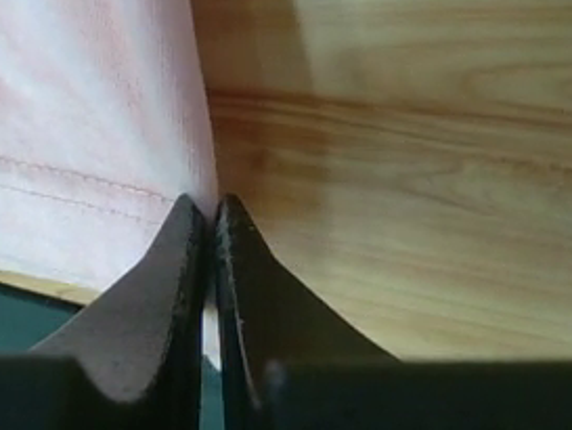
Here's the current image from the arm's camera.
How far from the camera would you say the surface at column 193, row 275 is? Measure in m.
0.109 m
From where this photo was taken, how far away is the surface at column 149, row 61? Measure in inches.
5.7 in
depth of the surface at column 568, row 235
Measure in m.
0.143 m
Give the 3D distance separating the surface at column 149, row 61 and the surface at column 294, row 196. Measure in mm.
39 mm
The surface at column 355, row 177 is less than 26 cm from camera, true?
Yes
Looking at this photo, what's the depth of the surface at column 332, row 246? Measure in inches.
6.5 in
